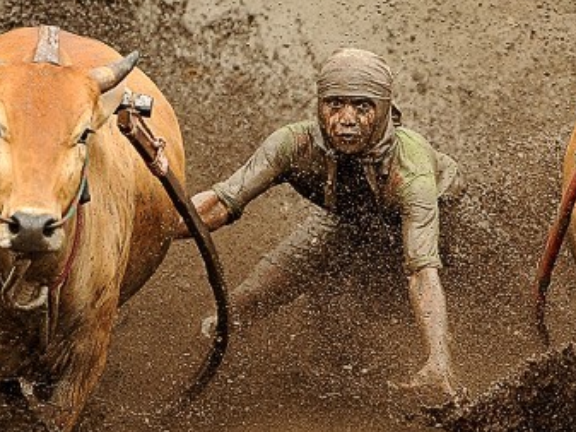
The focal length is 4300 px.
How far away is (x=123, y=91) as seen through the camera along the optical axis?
15411 mm

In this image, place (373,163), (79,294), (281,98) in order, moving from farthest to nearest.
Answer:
(281,98) → (373,163) → (79,294)

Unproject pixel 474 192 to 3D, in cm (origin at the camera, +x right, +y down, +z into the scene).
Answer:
(97, -12, 2233)

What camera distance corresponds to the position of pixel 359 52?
18.7m

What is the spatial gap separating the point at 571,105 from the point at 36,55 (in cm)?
823

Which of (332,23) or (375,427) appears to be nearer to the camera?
(375,427)

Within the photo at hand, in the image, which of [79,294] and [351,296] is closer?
[79,294]

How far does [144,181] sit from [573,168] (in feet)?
6.25

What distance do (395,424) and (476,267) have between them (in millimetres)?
1867

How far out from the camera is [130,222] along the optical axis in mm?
16595

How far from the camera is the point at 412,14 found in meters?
24.7

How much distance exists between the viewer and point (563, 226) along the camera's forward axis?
17.1 metres

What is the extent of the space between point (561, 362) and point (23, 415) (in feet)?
8.33

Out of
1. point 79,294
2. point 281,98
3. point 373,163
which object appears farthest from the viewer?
point 281,98

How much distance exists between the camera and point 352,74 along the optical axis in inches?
719

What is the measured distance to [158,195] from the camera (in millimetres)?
17642

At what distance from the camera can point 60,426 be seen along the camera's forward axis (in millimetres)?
15656

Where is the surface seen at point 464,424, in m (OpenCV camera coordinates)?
(0.68, 0.81, 16.61)

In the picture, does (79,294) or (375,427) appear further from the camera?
(375,427)

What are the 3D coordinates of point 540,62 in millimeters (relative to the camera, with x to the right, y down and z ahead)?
(1427, -868, 24233)

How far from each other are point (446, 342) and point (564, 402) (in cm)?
85

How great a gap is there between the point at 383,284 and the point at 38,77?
16.9 ft

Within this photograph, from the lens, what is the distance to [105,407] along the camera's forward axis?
62.3 feet
